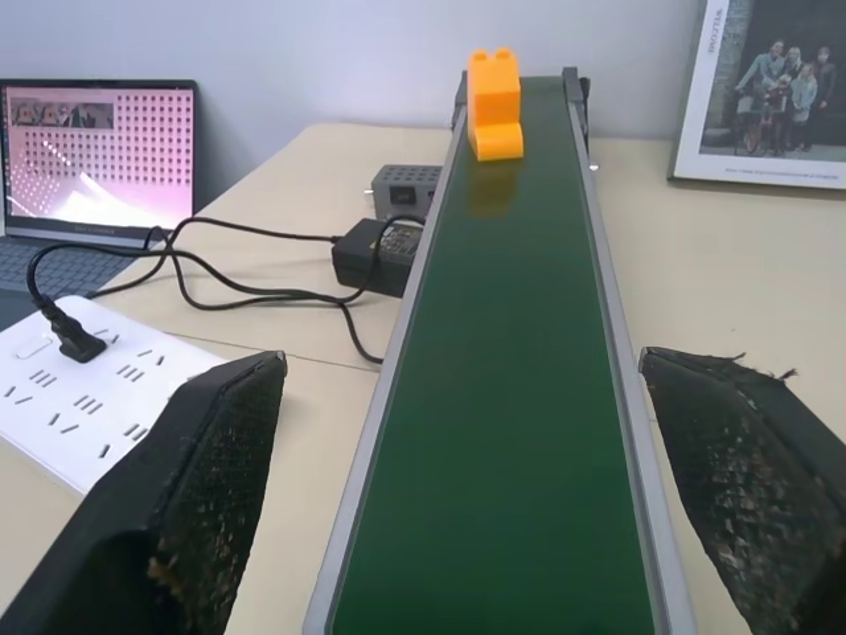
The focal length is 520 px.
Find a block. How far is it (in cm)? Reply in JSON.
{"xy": [495, 131], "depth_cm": 37.6}
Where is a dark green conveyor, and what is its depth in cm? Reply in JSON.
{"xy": [500, 512], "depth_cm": 16.2}
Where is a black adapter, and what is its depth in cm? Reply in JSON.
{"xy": [353, 250], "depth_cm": 37.4}
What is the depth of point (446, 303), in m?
0.25
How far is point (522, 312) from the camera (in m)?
0.24
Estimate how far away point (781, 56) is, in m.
0.43
